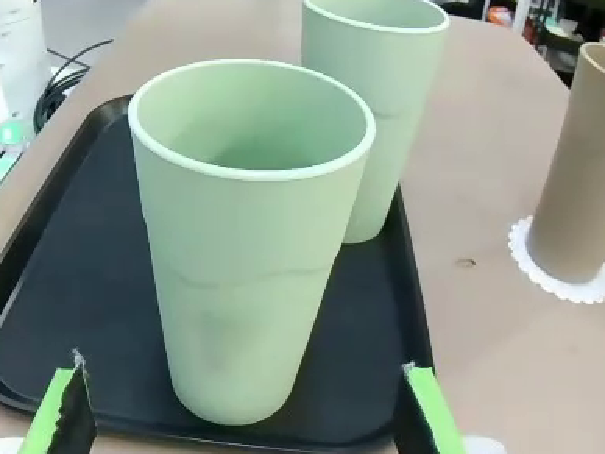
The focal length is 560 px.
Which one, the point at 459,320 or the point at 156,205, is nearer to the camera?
the point at 156,205

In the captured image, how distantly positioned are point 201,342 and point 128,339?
0.321 feet

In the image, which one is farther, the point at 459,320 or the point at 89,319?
the point at 459,320

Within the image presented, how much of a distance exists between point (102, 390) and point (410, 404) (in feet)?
0.660

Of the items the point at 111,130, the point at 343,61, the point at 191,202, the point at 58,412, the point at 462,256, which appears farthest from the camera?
the point at 111,130

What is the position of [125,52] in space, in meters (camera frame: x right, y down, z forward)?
(-0.201, -0.203, 0.603)

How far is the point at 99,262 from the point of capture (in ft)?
1.124

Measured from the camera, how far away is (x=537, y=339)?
339 millimetres

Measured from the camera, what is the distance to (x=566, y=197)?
0.355 meters

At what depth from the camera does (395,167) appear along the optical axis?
13.75 inches

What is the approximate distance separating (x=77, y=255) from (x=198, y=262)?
195 mm

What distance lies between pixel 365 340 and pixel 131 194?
20.4 cm

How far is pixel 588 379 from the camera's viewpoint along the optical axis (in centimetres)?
31.7

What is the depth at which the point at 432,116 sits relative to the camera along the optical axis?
55.9cm

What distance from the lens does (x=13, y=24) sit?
0.630 metres

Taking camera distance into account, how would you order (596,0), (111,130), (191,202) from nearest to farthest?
(191,202) → (111,130) → (596,0)

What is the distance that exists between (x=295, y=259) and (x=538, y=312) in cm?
23.9

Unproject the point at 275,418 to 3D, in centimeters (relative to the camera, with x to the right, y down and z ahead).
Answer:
(-1.2, 9.8, 27.4)

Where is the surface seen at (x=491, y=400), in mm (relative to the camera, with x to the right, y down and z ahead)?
(110, 98, 300)

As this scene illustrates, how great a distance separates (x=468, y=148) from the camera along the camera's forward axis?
20.21 inches

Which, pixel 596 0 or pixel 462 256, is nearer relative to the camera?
pixel 462 256

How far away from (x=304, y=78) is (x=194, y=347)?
11.9 cm

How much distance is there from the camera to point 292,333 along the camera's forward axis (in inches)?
8.97
